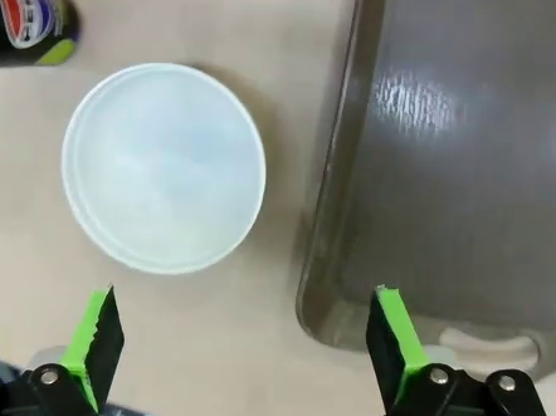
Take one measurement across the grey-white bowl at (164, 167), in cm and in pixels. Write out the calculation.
Physical size ≈ 11.3 cm
Opposite edges: (163, 63), (163, 274)
Size in the image = 274 - 63 = 211 px
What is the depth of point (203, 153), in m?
0.272
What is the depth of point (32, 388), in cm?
8.9
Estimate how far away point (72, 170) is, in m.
0.245
